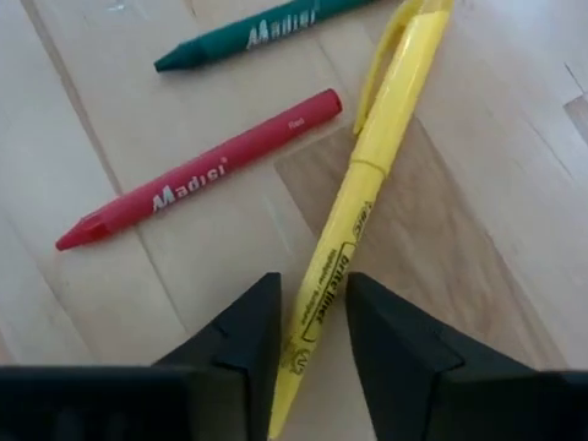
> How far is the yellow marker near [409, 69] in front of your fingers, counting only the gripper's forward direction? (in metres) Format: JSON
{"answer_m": 0.007}
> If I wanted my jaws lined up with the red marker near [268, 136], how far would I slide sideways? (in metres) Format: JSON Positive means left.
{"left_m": 0.013}
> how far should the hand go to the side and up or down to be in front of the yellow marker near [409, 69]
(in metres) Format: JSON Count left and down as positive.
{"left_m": -0.021, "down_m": -0.058}
